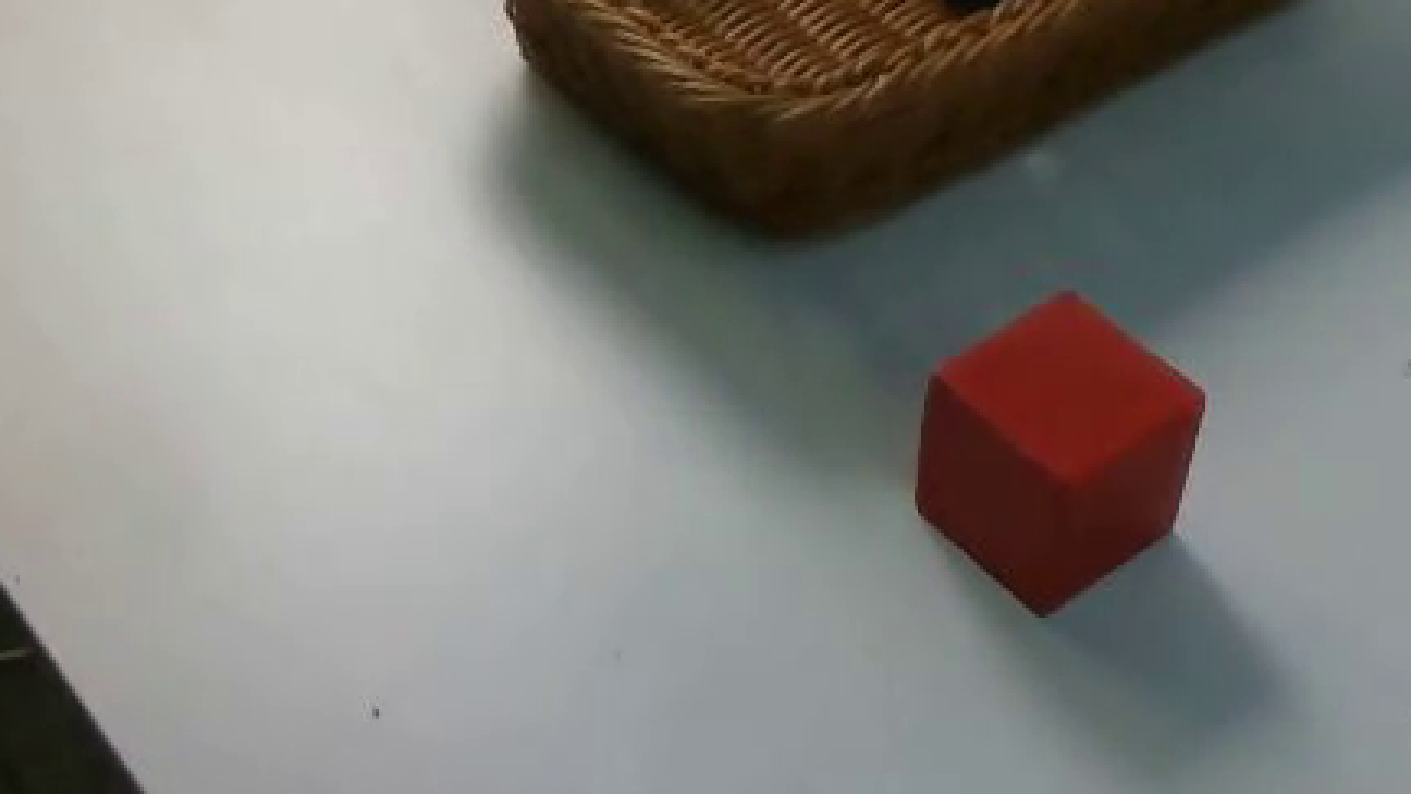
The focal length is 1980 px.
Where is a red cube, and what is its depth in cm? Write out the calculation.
Position in the image: (1059, 436)
Edge pixels: (967, 554), (1140, 346)
Apparent size = √((1140 - 967)² + (554 - 346)²) = 271 px
True size ≈ 6.7 cm
Depth = focal length × true size / apparent size = 1980 × 6.7 / 271 = 49.0 cm
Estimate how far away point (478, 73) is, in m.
0.647
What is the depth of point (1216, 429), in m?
0.541
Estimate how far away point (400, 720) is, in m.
0.472
